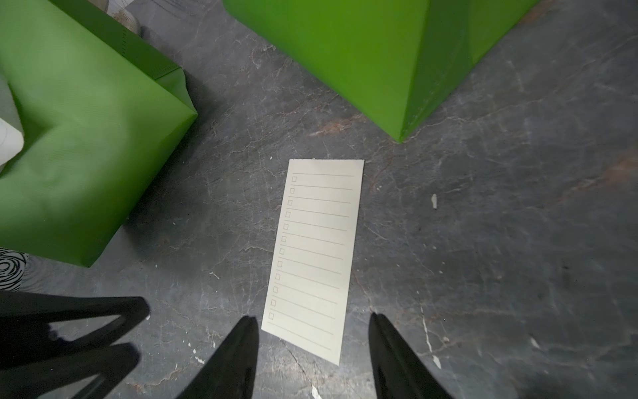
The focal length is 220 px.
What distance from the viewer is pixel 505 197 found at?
0.426ft

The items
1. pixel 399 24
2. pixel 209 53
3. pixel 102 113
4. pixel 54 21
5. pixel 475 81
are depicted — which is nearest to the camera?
pixel 399 24

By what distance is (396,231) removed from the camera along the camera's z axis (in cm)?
15.4

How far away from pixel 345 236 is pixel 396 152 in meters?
0.069

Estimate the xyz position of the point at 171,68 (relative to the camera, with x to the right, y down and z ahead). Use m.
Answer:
(-0.192, -0.165, 0.304)

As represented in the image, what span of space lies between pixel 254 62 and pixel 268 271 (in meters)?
0.211

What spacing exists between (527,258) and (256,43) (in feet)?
0.982

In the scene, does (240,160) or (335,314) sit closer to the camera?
(335,314)

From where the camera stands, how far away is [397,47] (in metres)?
0.088

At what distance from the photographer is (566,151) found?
12.1 centimetres

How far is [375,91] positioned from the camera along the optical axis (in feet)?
0.382

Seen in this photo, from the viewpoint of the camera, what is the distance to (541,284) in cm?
11.7

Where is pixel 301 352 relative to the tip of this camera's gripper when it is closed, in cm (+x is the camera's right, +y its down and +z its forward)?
(-0.9, 5.8, 7.4)

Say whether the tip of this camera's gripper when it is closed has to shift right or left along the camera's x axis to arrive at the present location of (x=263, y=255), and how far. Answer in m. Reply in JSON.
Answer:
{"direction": "left", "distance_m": 0.045}

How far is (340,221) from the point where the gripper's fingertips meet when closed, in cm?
8.8

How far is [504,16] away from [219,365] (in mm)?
202

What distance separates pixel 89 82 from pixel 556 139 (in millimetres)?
343

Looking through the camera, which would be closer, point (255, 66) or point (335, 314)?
point (335, 314)

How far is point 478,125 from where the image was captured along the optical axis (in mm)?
142

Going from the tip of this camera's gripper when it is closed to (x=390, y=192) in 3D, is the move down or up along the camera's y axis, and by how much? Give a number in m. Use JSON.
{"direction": "up", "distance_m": 0.055}

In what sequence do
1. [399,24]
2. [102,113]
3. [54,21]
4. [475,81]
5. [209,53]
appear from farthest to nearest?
[209,53], [102,113], [54,21], [475,81], [399,24]

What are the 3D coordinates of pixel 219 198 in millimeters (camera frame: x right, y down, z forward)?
(-100, 0, 239)

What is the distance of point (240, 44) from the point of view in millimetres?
268

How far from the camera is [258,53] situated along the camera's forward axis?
25.1 centimetres

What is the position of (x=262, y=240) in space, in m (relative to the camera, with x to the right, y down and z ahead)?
(-0.046, 0.036, 0.204)

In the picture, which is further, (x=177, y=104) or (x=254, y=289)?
(x=177, y=104)

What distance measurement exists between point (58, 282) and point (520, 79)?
0.657 metres
